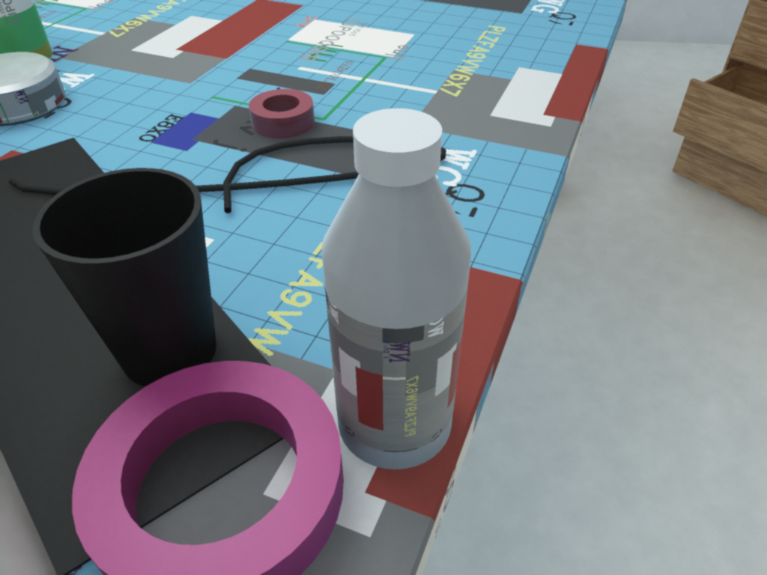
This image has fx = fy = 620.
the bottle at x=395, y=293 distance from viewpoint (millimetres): 222
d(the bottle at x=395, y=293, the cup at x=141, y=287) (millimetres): 124
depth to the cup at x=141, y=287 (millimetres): 277
